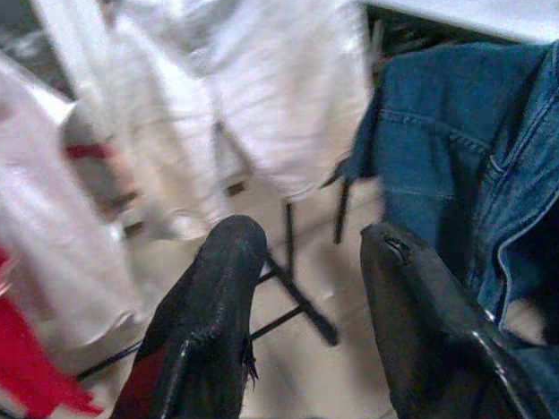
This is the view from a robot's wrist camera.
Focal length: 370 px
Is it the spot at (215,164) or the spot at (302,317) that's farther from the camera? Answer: spot at (302,317)
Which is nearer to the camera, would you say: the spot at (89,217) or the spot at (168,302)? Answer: spot at (168,302)
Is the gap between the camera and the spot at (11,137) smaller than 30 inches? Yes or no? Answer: Yes
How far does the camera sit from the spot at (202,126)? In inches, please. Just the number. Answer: 22.4
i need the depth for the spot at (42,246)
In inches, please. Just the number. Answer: 18.7
